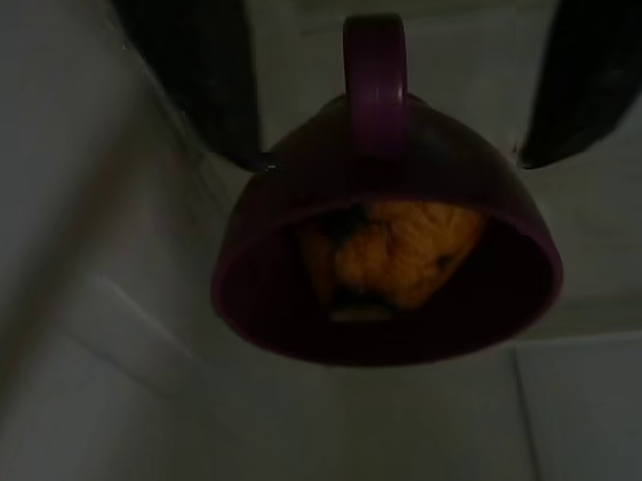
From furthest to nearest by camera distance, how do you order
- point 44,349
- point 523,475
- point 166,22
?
1. point 523,475
2. point 44,349
3. point 166,22

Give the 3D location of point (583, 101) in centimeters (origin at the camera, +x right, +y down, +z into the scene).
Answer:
(4.2, -2.2, 7.9)

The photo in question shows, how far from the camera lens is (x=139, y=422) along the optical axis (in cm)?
16.6

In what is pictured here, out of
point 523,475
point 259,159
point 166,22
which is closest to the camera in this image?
point 166,22

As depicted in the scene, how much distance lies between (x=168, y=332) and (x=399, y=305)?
0.270 ft

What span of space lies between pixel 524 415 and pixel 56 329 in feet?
0.950

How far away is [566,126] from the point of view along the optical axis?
8.8 cm

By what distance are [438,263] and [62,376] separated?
11.4cm

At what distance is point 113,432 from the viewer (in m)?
0.154

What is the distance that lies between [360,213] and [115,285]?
0.079 m

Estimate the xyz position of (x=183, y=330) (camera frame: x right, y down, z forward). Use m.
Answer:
(-0.051, 0.033, 0.196)

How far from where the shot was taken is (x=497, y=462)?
1.040 ft

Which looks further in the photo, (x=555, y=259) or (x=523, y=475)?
(x=523, y=475)

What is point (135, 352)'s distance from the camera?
0.169 metres

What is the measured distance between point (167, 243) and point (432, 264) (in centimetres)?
9.6

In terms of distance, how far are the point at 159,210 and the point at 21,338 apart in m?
0.074

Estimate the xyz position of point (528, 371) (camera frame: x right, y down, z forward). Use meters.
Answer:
(0.140, 0.088, 0.339)

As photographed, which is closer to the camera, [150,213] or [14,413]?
[14,413]

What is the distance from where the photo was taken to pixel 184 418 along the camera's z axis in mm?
191

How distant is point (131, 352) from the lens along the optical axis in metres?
0.167

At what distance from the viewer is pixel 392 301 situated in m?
0.179

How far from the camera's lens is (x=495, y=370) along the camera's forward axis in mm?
346

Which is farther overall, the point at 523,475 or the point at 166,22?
the point at 523,475
